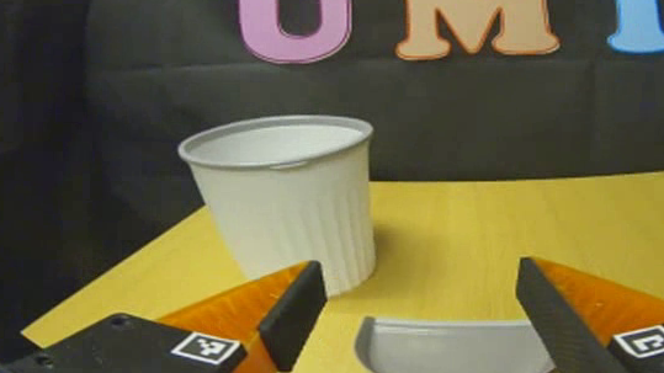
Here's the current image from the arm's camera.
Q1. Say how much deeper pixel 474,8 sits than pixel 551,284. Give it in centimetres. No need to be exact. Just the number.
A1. 45

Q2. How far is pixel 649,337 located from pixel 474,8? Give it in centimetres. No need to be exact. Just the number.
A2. 65

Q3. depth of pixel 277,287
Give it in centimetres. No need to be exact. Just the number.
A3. 13

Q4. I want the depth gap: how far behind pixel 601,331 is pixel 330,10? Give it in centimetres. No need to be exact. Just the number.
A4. 54

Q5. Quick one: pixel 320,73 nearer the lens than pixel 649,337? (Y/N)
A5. N

